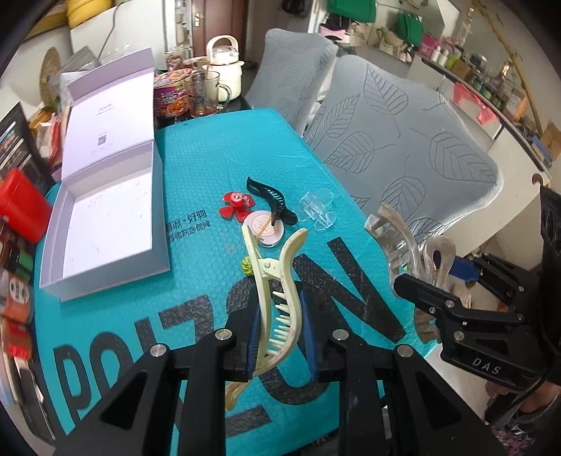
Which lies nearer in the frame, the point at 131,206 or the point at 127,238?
the point at 127,238

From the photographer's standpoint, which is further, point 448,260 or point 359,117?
point 359,117

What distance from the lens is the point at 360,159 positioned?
418mm

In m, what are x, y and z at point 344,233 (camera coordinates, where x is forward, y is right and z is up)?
(0.308, 0.096, 0.007)

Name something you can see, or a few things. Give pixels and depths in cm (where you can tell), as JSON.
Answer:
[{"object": "red container", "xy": [21, 203]}, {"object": "red flower clip", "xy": [237, 205], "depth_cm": 29.3}, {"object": "black clip", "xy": [272, 200], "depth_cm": 29.8}, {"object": "glass mug", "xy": [205, 93]}, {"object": "clear clip", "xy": [317, 210]}, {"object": "open white box", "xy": [105, 225], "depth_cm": 26.9}]

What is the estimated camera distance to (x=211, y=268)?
0.26 metres

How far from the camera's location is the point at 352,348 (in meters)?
0.07

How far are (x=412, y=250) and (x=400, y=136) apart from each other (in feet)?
1.07

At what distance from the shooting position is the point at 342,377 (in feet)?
0.20

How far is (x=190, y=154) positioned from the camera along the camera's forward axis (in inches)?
14.11

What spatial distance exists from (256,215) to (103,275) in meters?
0.22

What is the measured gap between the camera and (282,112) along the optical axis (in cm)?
65.9

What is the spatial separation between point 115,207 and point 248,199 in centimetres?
23.5

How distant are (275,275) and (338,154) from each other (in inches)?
17.01

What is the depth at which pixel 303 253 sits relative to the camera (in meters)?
0.29

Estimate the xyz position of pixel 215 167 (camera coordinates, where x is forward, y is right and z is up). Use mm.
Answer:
(347, -111, 121)

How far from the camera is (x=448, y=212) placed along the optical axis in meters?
0.29

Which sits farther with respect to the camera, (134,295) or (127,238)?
(127,238)
